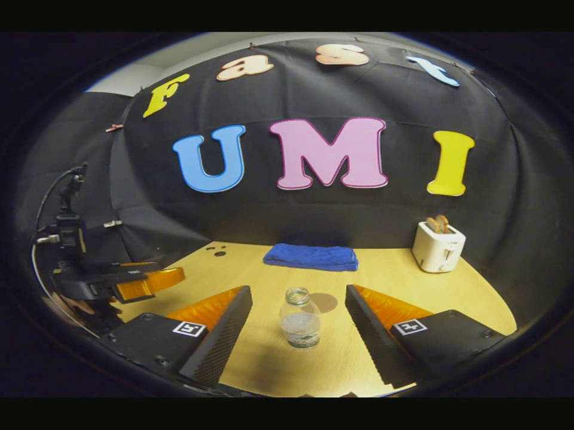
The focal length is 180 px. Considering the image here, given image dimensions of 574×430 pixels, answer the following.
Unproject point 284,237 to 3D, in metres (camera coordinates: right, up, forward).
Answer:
(-0.009, -0.110, 0.769)

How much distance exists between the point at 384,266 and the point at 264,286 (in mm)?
438

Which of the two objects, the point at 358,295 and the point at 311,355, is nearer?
the point at 358,295

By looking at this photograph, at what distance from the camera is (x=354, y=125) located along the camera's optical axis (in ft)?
1.575

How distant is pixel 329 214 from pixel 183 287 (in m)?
0.634

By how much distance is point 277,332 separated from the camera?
0.336 meters

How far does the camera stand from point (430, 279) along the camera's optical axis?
1.367 feet

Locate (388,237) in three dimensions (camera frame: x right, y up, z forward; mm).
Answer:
(420, -101, 656)

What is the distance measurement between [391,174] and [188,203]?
2.721ft

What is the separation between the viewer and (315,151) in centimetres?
56.3

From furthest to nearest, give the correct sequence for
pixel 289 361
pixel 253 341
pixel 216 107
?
pixel 216 107 > pixel 253 341 > pixel 289 361

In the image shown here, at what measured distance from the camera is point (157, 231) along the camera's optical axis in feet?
2.298

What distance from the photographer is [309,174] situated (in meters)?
0.613

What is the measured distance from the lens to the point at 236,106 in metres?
0.522

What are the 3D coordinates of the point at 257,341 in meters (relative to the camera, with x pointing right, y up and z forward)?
(-0.073, -0.320, 0.302)

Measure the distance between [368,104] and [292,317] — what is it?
0.675 metres

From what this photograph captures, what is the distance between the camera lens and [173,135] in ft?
1.760

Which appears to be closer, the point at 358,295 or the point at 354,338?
the point at 358,295

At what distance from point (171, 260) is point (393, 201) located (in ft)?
3.498

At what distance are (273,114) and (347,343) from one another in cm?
76.9

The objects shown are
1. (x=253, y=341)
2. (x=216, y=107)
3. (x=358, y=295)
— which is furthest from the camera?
(x=216, y=107)

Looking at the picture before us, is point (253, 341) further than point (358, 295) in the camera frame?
Yes

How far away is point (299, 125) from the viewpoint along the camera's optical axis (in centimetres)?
52.7
